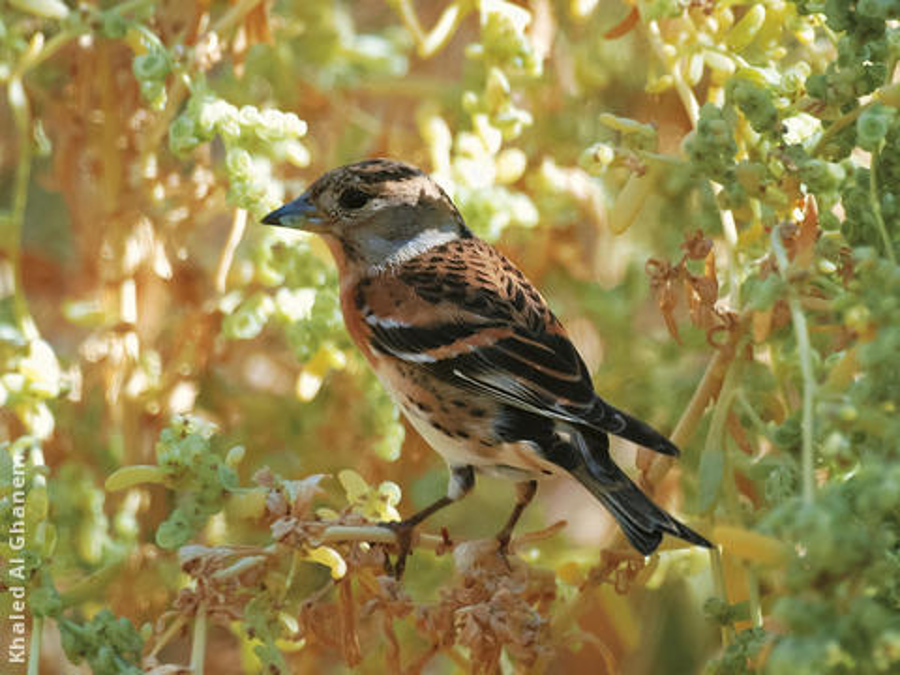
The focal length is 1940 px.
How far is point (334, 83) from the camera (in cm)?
56.4
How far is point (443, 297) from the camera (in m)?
0.50
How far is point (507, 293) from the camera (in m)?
0.49
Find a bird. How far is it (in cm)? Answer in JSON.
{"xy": [469, 351], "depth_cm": 47.7}
